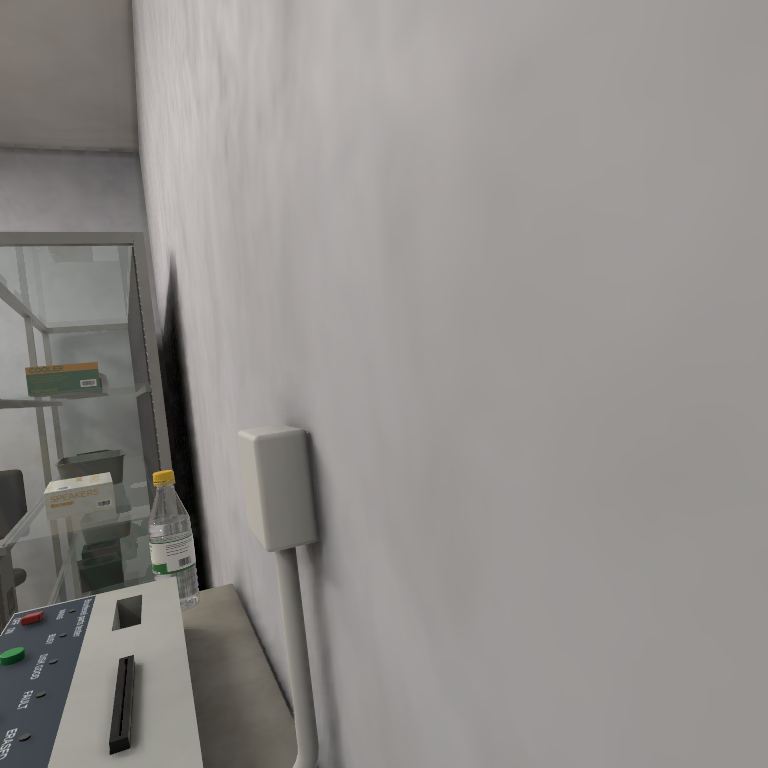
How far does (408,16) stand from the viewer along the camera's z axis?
19.8cm

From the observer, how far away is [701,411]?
110 millimetres

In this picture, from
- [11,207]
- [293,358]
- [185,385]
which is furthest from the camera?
[11,207]

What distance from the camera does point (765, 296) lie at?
0.315ft

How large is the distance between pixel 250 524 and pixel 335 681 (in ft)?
0.423

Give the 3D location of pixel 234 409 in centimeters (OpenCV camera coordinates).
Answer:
(-19.6, 3.3, 73.4)

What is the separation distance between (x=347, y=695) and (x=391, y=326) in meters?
0.271

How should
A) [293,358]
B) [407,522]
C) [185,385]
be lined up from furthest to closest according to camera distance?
[185,385] > [293,358] > [407,522]

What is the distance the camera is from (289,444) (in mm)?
384

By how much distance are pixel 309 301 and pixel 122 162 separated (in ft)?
11.433

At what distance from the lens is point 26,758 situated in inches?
16.59

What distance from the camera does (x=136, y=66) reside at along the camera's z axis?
230.7cm

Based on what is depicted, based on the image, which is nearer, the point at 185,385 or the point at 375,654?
the point at 375,654

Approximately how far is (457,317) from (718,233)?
0.312 feet

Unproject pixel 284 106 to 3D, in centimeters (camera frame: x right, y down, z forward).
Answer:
(-6.3, -17.6, 35.6)

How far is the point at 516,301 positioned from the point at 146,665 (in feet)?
1.833

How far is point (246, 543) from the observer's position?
77.6 cm

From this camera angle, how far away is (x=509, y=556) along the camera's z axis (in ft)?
0.583

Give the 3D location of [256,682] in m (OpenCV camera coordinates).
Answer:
(-0.145, 0.338, 0.637)

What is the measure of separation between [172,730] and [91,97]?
3.000 m

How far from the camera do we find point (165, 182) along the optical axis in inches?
58.00

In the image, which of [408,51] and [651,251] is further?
[408,51]

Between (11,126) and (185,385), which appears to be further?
(11,126)
